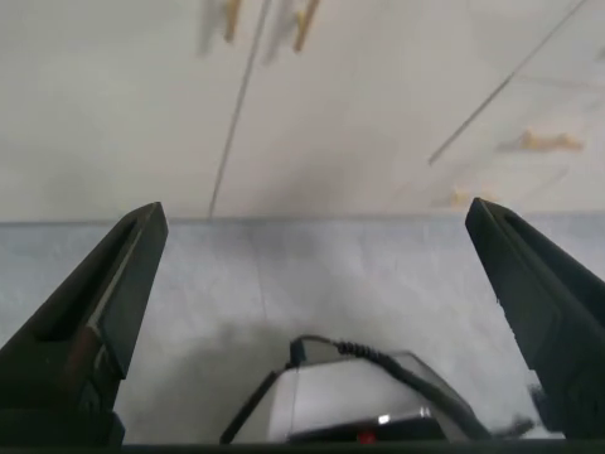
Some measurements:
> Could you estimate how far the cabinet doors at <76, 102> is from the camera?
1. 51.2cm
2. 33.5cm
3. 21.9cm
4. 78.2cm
1. 51.2cm
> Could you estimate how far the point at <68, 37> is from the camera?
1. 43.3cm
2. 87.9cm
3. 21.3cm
1. 43.3cm
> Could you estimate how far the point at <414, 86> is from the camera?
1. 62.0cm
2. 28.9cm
1. 62.0cm
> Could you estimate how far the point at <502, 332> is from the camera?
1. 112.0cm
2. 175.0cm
1. 112.0cm
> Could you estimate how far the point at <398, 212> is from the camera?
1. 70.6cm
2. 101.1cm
2. 101.1cm
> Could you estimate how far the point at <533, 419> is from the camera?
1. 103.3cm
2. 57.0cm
1. 103.3cm
